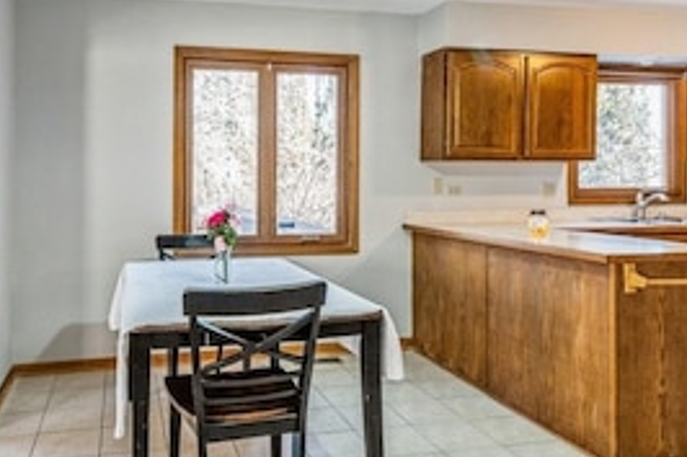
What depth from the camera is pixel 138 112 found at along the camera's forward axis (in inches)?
159

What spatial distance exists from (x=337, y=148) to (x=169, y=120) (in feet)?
4.08

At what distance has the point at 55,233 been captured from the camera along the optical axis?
386cm

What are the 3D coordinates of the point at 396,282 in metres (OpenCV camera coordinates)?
(0.33, 0.39, 4.82)

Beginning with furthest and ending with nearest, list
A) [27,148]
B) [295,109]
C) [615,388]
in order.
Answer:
1. [295,109]
2. [27,148]
3. [615,388]

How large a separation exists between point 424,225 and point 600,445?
1.89 meters

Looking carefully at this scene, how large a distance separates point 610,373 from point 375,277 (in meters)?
1.96

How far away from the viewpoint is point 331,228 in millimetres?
4665

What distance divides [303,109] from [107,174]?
4.84ft

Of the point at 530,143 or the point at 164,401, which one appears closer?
the point at 164,401

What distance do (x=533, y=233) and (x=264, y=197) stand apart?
67.8 inches

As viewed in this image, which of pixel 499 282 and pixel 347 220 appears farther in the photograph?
pixel 347 220

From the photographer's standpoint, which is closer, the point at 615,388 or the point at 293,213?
the point at 615,388

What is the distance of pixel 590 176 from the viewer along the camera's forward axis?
17.7 feet

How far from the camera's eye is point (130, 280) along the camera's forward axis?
2.69 m

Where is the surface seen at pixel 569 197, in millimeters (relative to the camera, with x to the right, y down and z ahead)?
(1649, -243, 5287)

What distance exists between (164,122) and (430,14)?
2.06m

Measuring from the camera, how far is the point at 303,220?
4593 millimetres

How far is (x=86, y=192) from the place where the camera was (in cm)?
392

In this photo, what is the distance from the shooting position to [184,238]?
3.64 meters

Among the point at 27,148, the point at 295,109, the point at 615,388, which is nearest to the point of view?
the point at 615,388

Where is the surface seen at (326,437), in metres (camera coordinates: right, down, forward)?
(-0.12, 1.03, 3.18)

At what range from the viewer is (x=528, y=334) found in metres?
3.60
